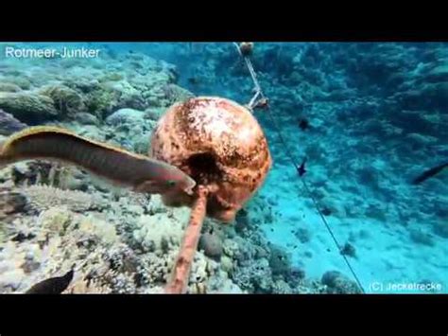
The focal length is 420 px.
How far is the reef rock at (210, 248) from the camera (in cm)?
435.5
